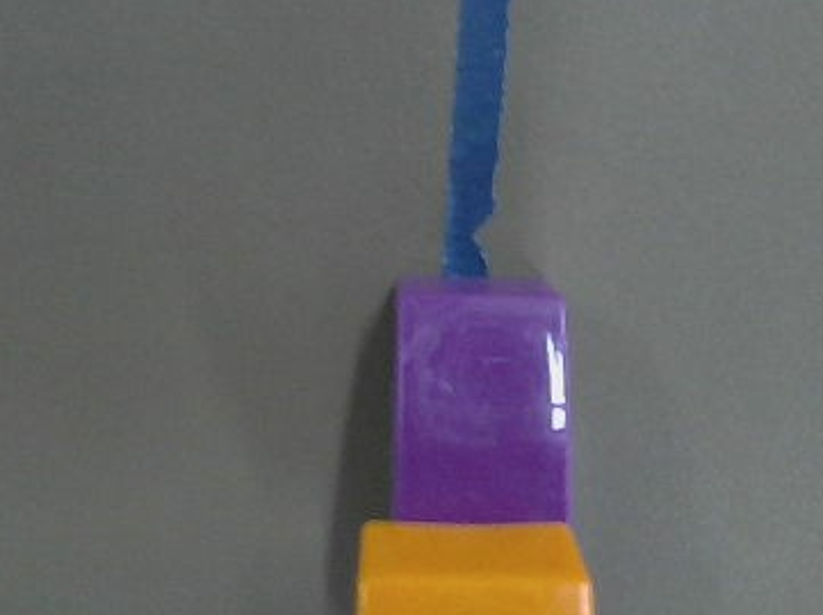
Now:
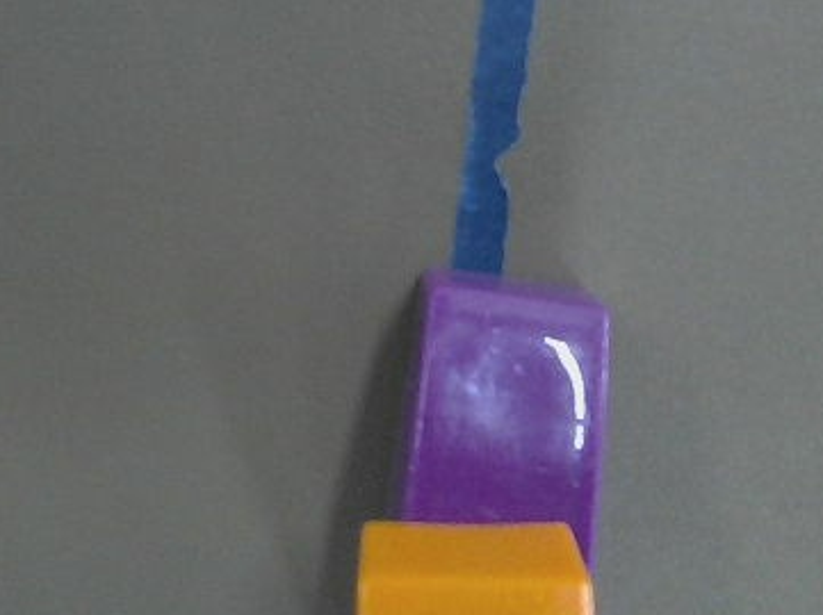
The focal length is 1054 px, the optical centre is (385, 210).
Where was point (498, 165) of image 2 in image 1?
[475, 181]
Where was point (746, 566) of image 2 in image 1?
[730, 553]
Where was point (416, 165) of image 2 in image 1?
[391, 174]
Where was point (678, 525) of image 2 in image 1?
[661, 515]
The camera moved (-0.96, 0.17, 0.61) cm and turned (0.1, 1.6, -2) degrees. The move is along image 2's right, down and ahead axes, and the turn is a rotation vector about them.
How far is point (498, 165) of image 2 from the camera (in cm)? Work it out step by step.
Same point in image 1: (475, 181)
Lens distortion: small
With the camera's turn undone = (475, 181) rotated by (-0.1, -1.6, 2) degrees = (446, 186)
Shift in x = 446 - 498 = -52 px
Pixels from centre = 446 - 385 = 61 px
Depth = (focal length * move right - pixels from centre * move ahead) / shift = (1054 * (-0.96) - 61 * 0.61) / (-52) = (-1011.84 - 37.21) / (-52) = -1049.05 / (-52) = 20.2 cm
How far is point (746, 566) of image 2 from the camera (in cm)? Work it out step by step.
Same point in image 1: (730, 553)
Lens distortion: small
With the camera's turn undone = (730, 553) rotated by (-0.1, -1.6, 2) degrees = (686, 563)
Shift in x = 686 - 746 = -60 px
Pixels from centre = 686 - 385 = 301 px
Depth = (focal length * move right - pixels from centre * move ahead) / shift = (1054 * (-0.96) - 301 * 0.61) / (-60) = (-1011.84 - 183.61) / (-60) = -1195.45 / (-60) = 19.9 cm
